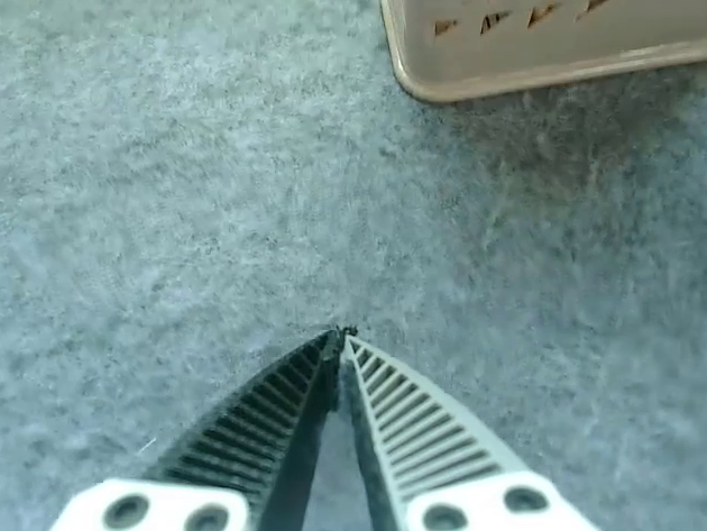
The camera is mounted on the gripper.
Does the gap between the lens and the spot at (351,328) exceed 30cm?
no
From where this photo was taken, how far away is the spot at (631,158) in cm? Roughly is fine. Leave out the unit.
18
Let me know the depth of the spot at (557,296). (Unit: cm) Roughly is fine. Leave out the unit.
16
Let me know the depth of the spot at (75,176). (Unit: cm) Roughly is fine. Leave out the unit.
20
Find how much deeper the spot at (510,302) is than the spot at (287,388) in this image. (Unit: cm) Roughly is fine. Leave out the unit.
5
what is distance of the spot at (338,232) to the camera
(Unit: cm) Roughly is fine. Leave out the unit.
18
